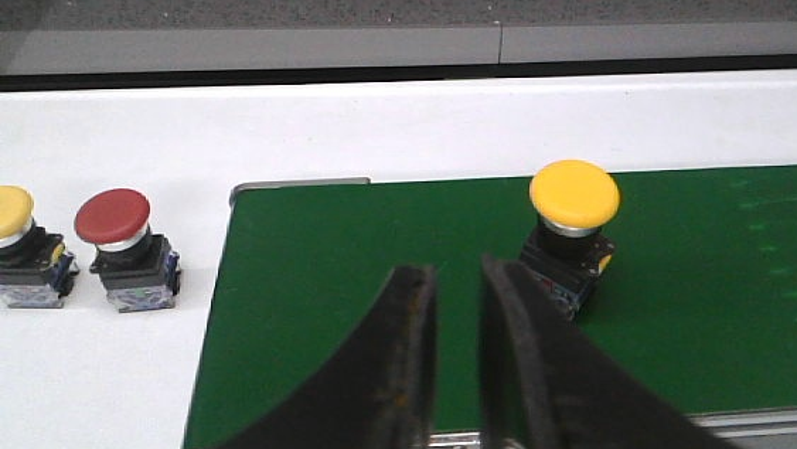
Give me the width of the yellow button at [574, 193], please. Use mm. Answer in JSON.
Answer:
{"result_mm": 40}
How far should the jaws open to grab the red button at [111, 216], in mm? Answer in JSON.
Answer:
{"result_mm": 37}
